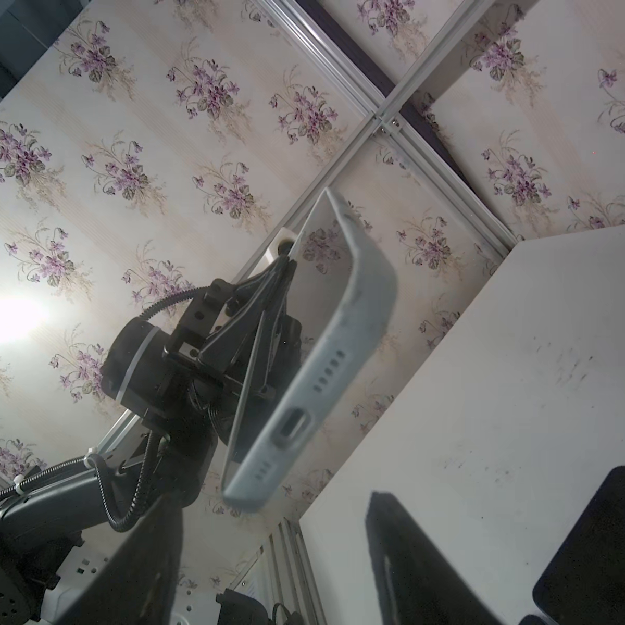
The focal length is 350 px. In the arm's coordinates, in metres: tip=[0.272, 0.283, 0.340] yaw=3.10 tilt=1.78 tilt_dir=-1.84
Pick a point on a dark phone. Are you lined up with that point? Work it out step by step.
Dark phone: at (606, 580)
Spot straight below the gripper: below the image
Offset right in the image ≈ 0.050 m
Offset up in the image ≈ 0.162 m
Image right, in the arm's axes = (cos(yaw), sin(yaw)) = (cos(3.10), sin(3.10)) = (-0.999, 0.042)
Image up, in the arm's axes = (-sin(yaw), cos(yaw)) = (-0.042, -0.999)
Move = offset right × image right + offset up × image up = 0.050 × (-0.999, 0.042) + 0.162 × (-0.042, -0.999) = (-0.057, -0.160) m
Goal = tip + move = (0.272, 0.283) + (-0.057, -0.160) = (0.215, 0.123) m
Distance to move = √((-0.057)² + (-0.160)²) = 0.170 m
Lined up (within 0.02 m)? 0.170 ≥ 0.02, so no
